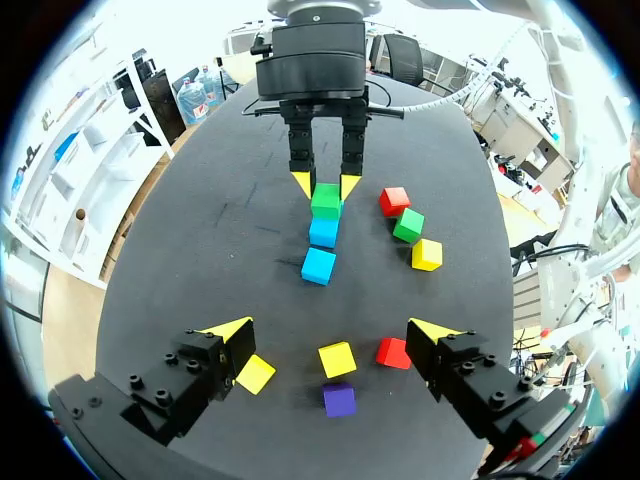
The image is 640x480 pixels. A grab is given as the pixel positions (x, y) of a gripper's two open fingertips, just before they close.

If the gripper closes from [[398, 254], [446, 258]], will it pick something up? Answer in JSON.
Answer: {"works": true}

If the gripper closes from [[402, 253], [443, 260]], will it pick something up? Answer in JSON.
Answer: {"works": true}

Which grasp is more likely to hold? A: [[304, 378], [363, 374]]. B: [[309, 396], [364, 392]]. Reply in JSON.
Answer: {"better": "B", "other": "blocked"}

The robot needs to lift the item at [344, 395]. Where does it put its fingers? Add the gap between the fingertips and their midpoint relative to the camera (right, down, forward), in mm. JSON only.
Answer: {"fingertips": [[313, 399], [360, 393]], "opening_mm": 52, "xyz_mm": [8, 166, 186]}

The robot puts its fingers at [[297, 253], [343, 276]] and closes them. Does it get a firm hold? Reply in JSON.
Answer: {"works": true}

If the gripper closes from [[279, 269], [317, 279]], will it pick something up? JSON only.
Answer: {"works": false, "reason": "finger_hits_object"}

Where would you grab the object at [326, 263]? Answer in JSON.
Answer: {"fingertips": [[296, 264], [339, 276]]}

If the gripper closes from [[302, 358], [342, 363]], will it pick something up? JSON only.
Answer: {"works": false, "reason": "finger_hits_object"}

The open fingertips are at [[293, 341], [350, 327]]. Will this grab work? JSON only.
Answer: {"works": false, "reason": "slips"}

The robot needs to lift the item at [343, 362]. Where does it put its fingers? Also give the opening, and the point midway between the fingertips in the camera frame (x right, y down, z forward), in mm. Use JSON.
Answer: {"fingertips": [[312, 364], [357, 350]], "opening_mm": 52, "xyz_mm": [6, 122, 205]}

